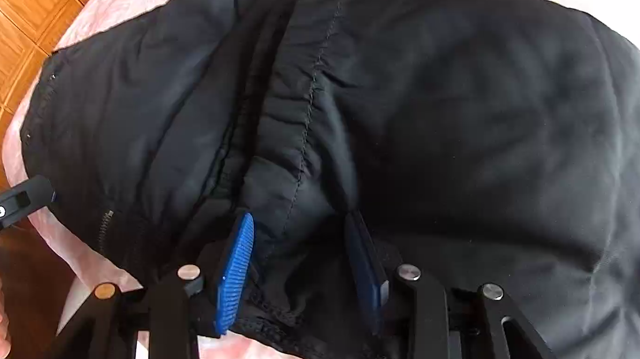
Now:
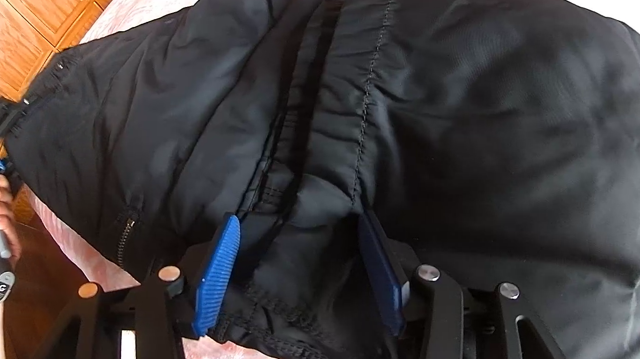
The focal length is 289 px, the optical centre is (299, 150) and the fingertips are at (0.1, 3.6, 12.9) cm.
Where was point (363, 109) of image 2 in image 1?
[310, 94]
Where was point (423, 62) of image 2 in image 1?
[371, 50]
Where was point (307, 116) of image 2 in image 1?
[258, 103]
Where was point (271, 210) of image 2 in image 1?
[225, 194]
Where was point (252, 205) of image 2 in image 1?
[211, 190]
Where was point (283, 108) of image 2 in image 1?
[240, 98]
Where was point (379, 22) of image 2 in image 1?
[331, 13]
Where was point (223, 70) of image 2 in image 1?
[191, 66]
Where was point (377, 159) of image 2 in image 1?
[324, 142]
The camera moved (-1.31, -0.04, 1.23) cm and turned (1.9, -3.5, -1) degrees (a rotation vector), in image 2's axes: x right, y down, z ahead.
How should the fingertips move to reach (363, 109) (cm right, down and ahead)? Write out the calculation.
In image 1: (310, 94)
Lens distortion: small
Without the rotation = (310, 94) rotated by (-1.9, 3.5, 1) degrees = (329, 104)
Disparity in x = 329 - 363 = -34 px
Pixels from centre = 329 - 299 = 30 px
Depth = (focal length * move right - pixels from centre * move ahead) / disparity = (289 * (-1.31) - 30 * 1.23) / (-34) = (-378.59 - 36.9) / (-34) = -415.49 / (-34) = 12.2 cm
Right of the camera = (x - centre x) * depth / focal length = (363 - 299) * 12.2 / 289 = 2.7 cm
Down from the camera = (y - centre y) * depth / focal length = (109 - 150) * 12.2 / 289 = -1.7 cm
Offset = (right, down, depth) - fingertips = (2.7, -1.7, 12.2) - (0.1, 3.6, 12.9) = (2.6, -5.3, -0.7) cm
If I closed now, would that point be between the fingertips? no
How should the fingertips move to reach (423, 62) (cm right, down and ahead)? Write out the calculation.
In image 1: (371, 50)
Lens distortion: too large to triangulate
Depth by eye ~ 11.5 cm
Right of the camera ~ 5.5 cm
Down from the camera ~ -3.9 cm
Offset = (right, down, depth) - fingertips = (5.5, -3.9, 11.5) - (0.1, 3.6, 12.9) = (5.4, -7.5, -1.4) cm
If I closed now, would that point be between the fingertips? no
